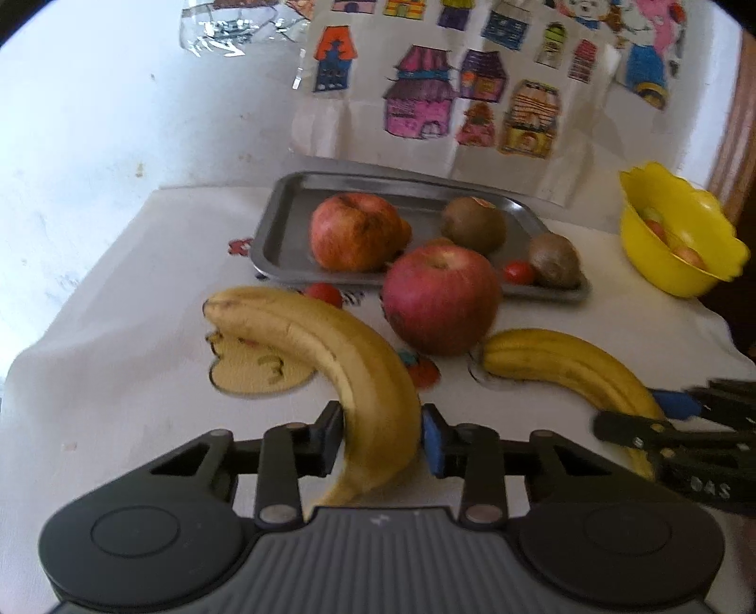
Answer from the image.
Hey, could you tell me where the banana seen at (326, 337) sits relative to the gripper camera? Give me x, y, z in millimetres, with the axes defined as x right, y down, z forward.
-26, 5, 165
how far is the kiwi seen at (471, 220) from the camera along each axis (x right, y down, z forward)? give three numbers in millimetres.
78, -93, 288
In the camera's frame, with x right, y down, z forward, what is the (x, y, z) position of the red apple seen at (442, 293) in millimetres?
32, -18, 182
